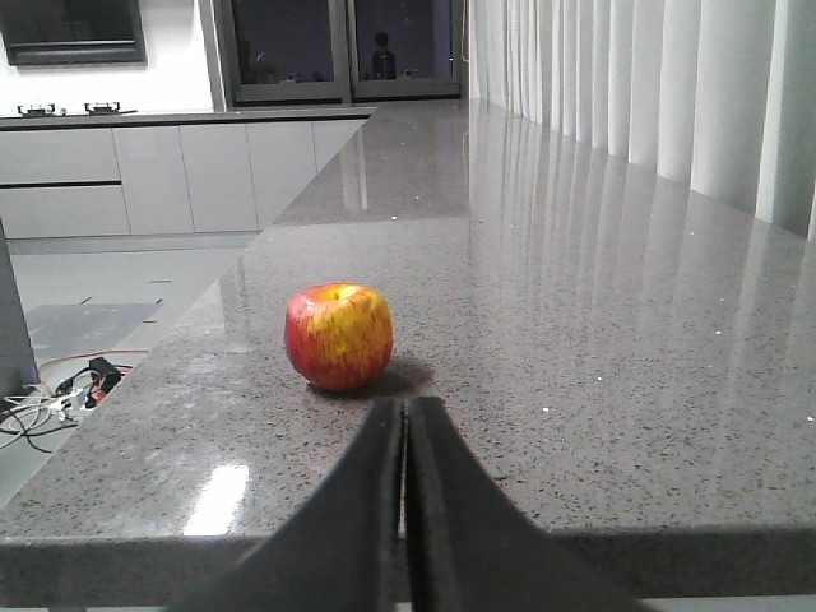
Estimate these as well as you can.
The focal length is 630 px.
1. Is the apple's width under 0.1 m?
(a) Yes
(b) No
a
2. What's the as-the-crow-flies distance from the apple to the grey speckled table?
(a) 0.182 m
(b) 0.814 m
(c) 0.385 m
a
